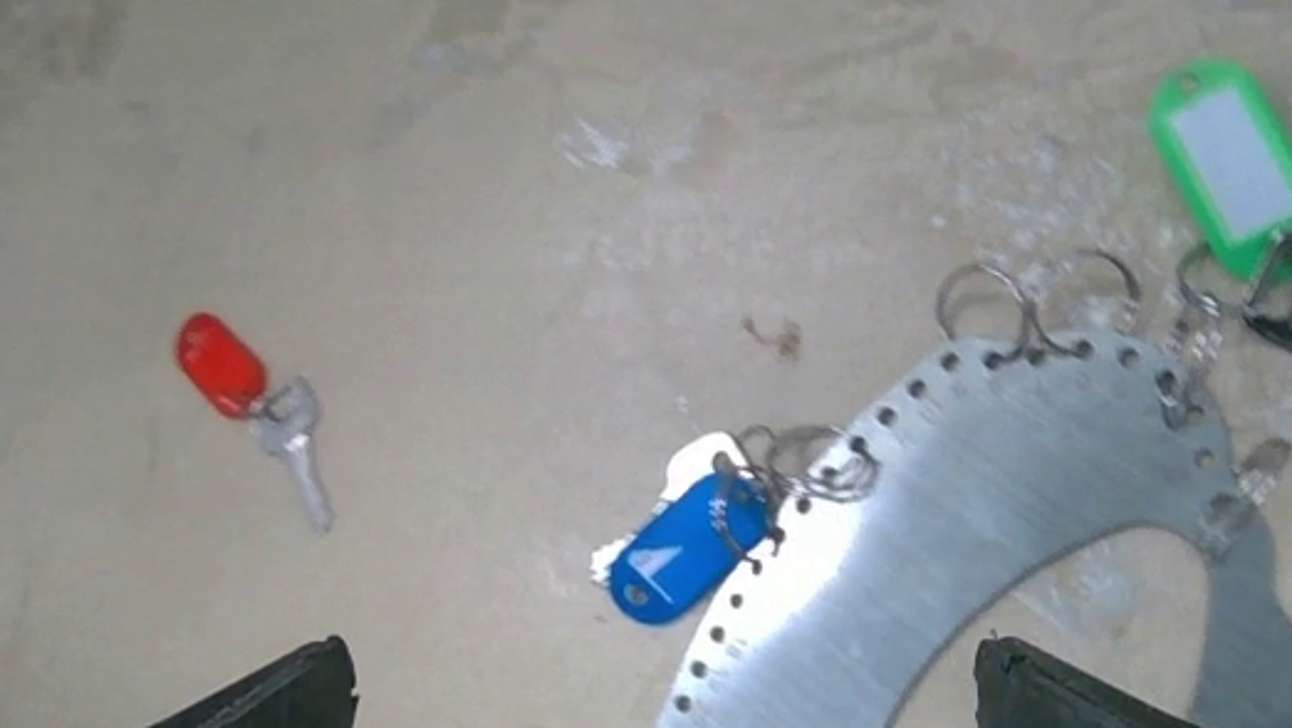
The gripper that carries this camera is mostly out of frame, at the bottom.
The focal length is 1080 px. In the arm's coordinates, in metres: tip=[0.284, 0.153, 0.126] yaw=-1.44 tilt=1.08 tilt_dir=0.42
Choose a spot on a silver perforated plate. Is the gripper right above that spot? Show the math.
Silver perforated plate: at (1033, 461)
Spot straight below the gripper: (901, 724)
Error right in the picture ≈ 0.036 m
Error up in the picture ≈ 0.057 m
Picture right, in the arm's axes = (cos(yaw), sin(yaw)) = (cos(-1.44), sin(-1.44)) = (0.130, -0.991)
Picture up, in the arm's axes = (-sin(yaw), cos(yaw)) = (0.991, 0.130)
Move = error right × picture right + error up × picture up = 0.036 × (0.130, -0.991) + 0.057 × (0.991, 0.130) = (0.061, -0.028) m
New position = tip + move = (0.284, 0.153) + (0.061, -0.028) = (0.345, 0.125) m
Length of the move = √(0.061² + (-0.028)²) = 0.067 m
Lined up (within 0.02 m)? 0.067 ≥ 0.02, so no
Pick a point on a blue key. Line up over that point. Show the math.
Blue key: at (676, 560)
Spot straight below the gripper: (901, 724)
Error right in the picture ≈ -0.051 m
Error up in the picture ≈ 0.041 m
Picture right, in the arm's axes = (cos(yaw), sin(yaw)) = (cos(-1.44), sin(-1.44)) = (0.130, -0.991)
Picture up, in the arm's axes = (-sin(yaw), cos(yaw)) = (0.991, 0.130)
Move = error right × picture right + error up × picture up = -0.051 × (0.130, -0.991) + 0.041 × (0.991, 0.130) = (0.034, 0.056) m
New position = tip + move = (0.284, 0.153) + (0.034, 0.056) = (0.318, 0.209) m
Length of the move = √(0.034² + 0.056²) = 0.066 m
Lined up already (within 0.02 m)? 0.066 ≥ 0.02, so no
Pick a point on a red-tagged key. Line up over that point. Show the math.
Red-tagged key: at (223, 370)
Spot straight below the gripper: (901, 724)
Error right in the picture ≈ -0.216 m
Error up in the picture ≈ 0.117 m
Picture right, in the arm's axes = (cos(yaw), sin(yaw)) = (cos(-1.44), sin(-1.44)) = (0.130, -0.991)
Picture up, in the arm's axes = (-sin(yaw), cos(yaw)) = (0.991, 0.130)
Move = error right × picture right + error up × picture up = -0.216 × (0.130, -0.991) + 0.117 × (0.991, 0.130) = (0.088, 0.229) m
New position = tip + move = (0.284, 0.153) + (0.088, 0.229) = (0.372, 0.382) m
Length of the move = √(0.088² + 0.229²) = 0.245 m
Lined up already (within 0.02 m)? 0.245 ≥ 0.02, so no
